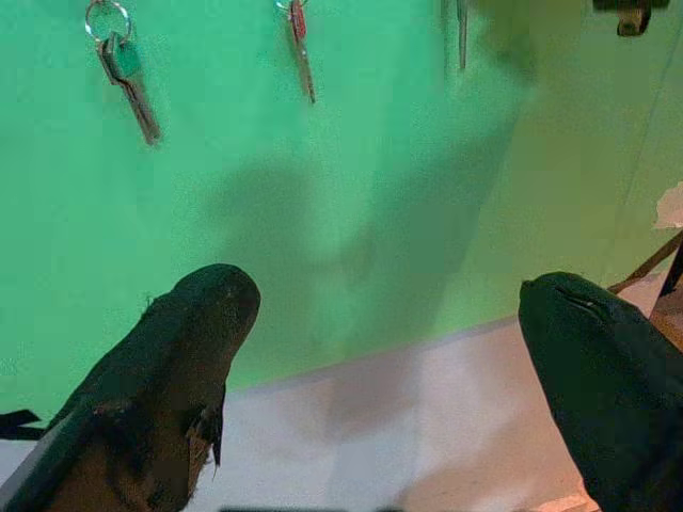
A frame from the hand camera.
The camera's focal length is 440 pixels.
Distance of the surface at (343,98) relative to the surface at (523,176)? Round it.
6 in

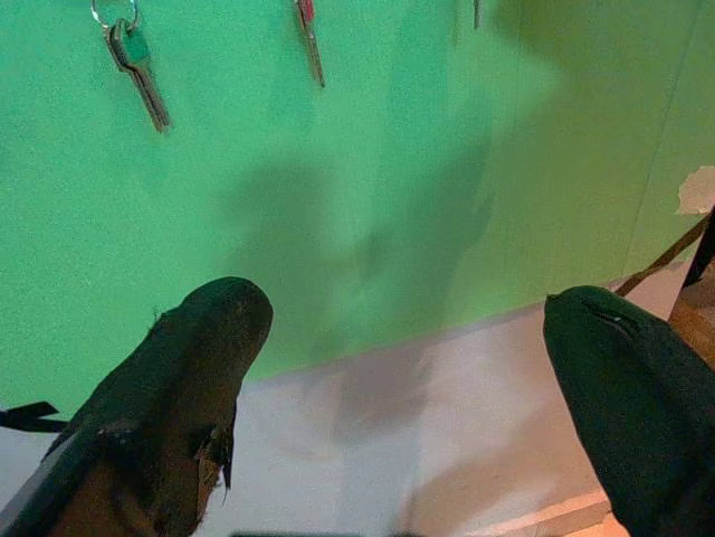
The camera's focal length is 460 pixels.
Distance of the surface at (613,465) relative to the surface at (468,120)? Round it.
10 in

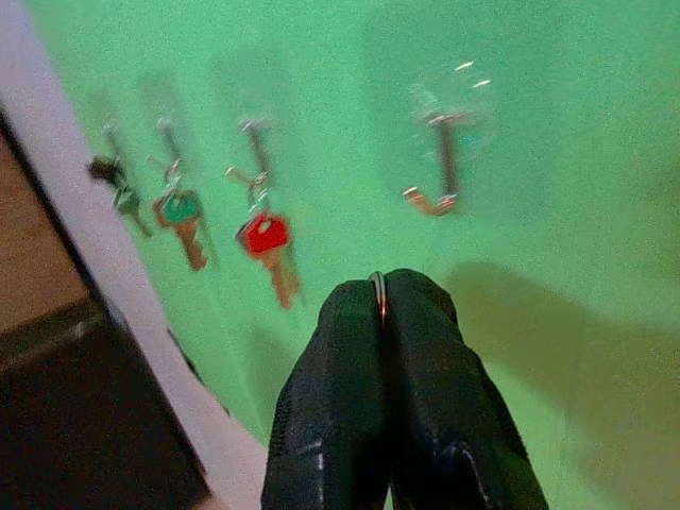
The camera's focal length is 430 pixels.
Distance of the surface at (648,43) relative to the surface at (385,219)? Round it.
3 in

